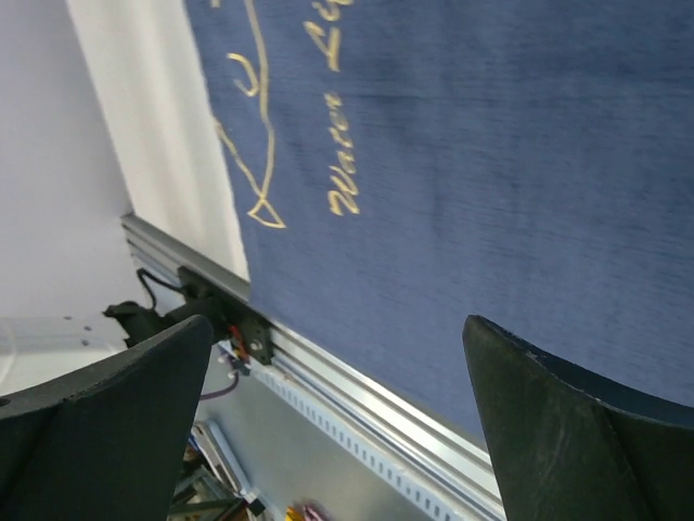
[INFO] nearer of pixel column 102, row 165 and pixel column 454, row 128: pixel column 454, row 128
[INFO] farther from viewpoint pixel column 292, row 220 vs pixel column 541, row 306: pixel column 292, row 220
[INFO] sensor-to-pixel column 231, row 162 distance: 38.7 centimetres
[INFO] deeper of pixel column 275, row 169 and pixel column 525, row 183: pixel column 275, row 169
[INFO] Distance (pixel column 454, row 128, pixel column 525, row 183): 4.6 centimetres
